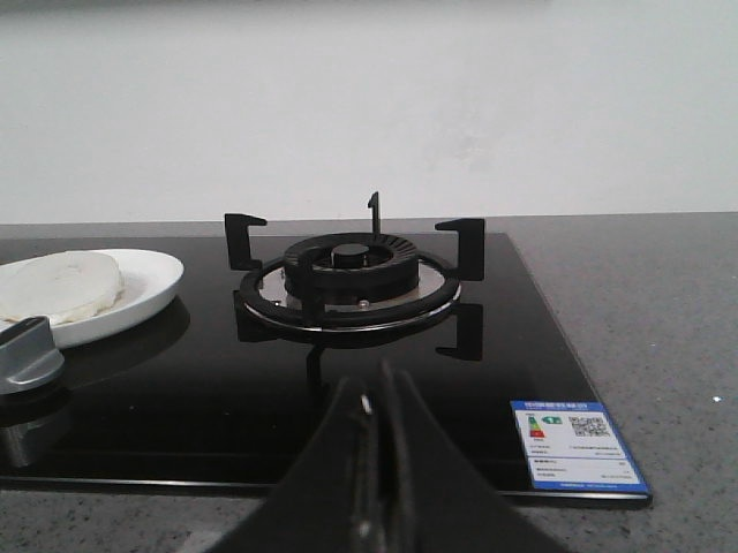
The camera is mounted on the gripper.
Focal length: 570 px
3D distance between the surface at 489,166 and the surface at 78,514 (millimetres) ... 579
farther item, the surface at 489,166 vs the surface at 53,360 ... surface at 489,166
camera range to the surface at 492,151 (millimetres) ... 693
